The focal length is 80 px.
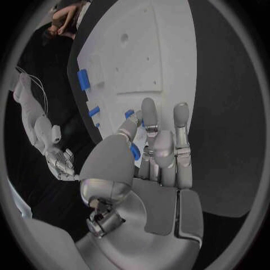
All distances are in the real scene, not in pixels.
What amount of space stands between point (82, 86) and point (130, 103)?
0.594 feet

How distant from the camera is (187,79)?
0.264ft

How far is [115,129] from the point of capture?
244mm

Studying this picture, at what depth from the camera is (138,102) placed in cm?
14.8

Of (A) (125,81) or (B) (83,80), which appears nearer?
(A) (125,81)

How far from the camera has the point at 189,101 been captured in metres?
0.094

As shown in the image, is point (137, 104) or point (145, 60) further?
point (137, 104)

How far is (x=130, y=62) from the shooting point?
113mm

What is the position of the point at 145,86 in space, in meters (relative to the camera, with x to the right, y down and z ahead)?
(0.016, -0.068, 0.122)

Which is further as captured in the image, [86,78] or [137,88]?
[86,78]

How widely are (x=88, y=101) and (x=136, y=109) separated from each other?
8.65 inches

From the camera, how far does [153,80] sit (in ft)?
0.361

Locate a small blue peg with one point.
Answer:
(135, 150)

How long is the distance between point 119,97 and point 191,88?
14.9cm

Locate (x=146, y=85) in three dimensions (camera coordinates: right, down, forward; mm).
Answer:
(17, -69, 120)

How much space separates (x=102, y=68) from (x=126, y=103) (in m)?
0.099

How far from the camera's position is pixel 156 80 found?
10.7cm

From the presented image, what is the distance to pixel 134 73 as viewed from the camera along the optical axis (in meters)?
0.120
